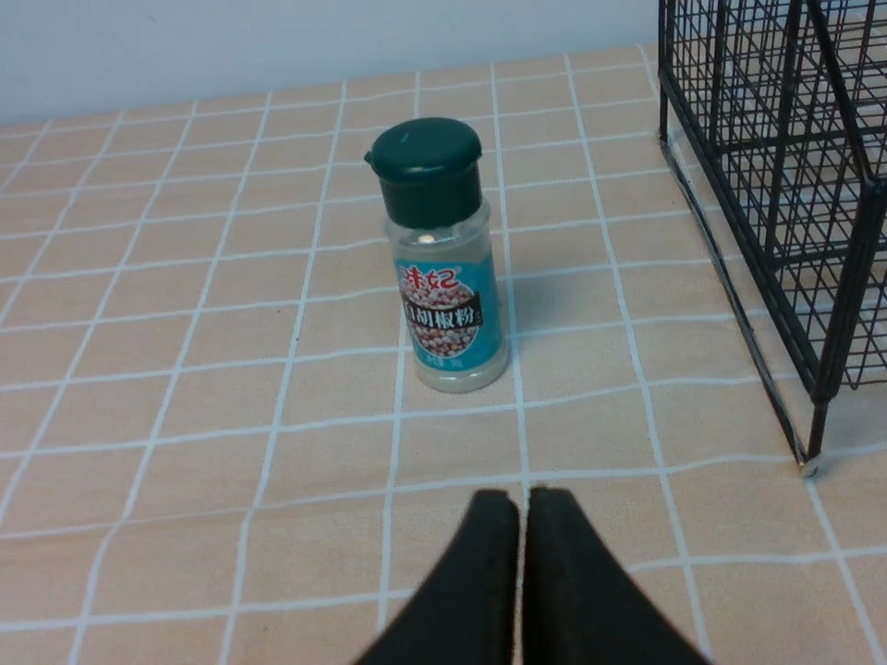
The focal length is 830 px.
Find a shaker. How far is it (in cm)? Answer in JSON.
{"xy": [443, 258], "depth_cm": 28.4}
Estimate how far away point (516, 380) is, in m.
0.332
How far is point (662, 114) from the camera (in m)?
0.452
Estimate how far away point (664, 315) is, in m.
0.351
